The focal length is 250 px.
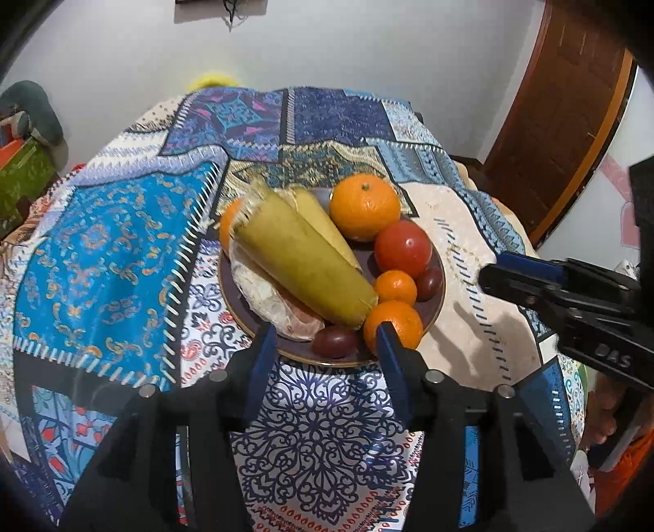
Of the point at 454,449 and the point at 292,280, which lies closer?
the point at 454,449

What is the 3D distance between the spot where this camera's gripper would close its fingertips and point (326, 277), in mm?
30

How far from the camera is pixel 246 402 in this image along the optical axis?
67 mm

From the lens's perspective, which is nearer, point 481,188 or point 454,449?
point 454,449

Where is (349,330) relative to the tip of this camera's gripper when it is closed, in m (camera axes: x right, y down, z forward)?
(0.014, 0.008, 0.027)

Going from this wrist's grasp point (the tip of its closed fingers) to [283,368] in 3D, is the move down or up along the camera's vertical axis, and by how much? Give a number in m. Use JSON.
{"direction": "down", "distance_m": 0.038}

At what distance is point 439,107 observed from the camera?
1338 mm

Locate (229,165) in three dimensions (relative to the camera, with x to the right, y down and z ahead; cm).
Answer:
(-13.3, -13.2, 30.4)

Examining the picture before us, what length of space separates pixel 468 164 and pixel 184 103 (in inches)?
88.00

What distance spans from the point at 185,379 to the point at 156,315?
0.198 feet

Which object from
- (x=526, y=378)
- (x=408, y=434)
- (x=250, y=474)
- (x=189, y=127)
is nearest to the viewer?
(x=250, y=474)

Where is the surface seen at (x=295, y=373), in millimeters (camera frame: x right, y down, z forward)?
(-23, 76, 163)

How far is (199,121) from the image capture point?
12.29 inches

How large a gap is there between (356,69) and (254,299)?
54.10 inches

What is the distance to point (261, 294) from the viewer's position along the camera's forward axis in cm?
14.6

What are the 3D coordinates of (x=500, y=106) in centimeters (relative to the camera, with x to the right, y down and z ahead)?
(142.3, -130.0, 139.8)

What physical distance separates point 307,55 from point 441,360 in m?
1.310

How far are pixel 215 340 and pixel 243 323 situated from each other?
2.6 cm

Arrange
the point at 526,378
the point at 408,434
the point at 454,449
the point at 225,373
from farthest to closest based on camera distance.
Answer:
the point at 526,378 > the point at 408,434 > the point at 225,373 > the point at 454,449

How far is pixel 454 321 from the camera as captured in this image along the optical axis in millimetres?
206

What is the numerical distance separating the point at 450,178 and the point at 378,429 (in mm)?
423

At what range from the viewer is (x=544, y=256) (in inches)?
38.28

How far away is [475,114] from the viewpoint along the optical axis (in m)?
1.440

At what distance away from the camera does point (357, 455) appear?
5.09 inches

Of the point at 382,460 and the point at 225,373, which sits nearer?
the point at 225,373

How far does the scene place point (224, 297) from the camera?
17.0 centimetres

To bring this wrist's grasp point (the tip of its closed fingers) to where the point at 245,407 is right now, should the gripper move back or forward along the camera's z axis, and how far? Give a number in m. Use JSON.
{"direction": "back", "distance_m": 0.065}
